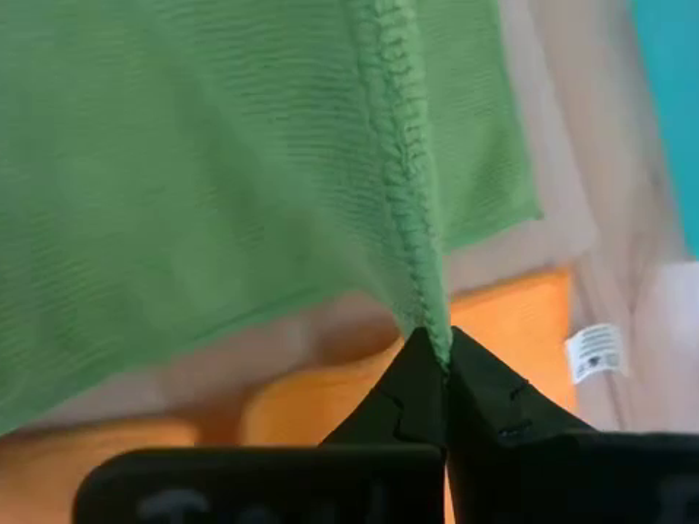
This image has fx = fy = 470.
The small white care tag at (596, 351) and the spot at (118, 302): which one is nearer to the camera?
Of the small white care tag at (596, 351) and the spot at (118, 302), the camera is closer to the spot at (118, 302).
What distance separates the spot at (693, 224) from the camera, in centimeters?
The camera sees the spot at (693, 224) at a depth of 21.5 cm.
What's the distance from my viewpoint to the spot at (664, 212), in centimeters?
The distance between the lens and the spot at (664, 212) is 21.5 cm.
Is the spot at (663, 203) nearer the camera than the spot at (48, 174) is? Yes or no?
no
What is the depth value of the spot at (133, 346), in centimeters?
Along the camera's viewing axis, the spot at (133, 346) is 13.4 cm out.
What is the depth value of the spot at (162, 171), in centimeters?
The spot at (162, 171) sits 13.3 cm from the camera.
